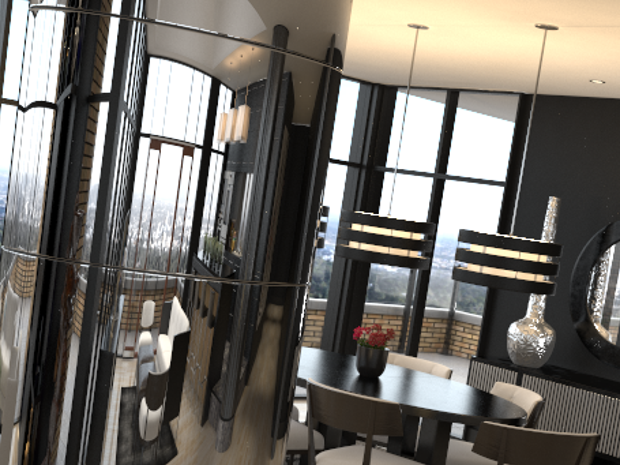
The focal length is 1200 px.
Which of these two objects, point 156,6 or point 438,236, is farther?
point 438,236

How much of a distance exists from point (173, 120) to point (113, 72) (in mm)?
177

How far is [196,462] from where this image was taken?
309 centimetres

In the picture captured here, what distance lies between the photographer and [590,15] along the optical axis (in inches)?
222

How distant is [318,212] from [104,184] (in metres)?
0.66

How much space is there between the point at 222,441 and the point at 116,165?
76 cm

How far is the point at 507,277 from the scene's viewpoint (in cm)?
589

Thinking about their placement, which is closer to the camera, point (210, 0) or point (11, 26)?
point (210, 0)

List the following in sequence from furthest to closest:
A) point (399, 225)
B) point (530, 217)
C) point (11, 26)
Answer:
point (530, 217) > point (11, 26) > point (399, 225)

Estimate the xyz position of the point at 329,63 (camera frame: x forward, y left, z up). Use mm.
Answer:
(3264, -52, 445)

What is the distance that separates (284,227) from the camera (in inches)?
126

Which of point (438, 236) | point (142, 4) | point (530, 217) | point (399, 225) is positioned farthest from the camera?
point (438, 236)

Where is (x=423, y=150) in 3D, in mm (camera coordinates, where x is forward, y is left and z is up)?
(9974, -932, 663)

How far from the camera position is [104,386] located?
297 centimetres

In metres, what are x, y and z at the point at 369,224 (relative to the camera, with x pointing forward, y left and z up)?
(6.58, -0.33, 0.04)

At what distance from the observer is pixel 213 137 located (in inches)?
119

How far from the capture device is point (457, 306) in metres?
9.54

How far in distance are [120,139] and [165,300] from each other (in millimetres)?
404

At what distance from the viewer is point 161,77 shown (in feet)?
9.71

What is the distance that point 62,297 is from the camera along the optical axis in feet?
9.72

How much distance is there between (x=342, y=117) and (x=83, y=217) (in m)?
7.35

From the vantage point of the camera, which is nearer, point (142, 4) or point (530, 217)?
point (142, 4)

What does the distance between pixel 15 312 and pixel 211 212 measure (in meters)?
0.55
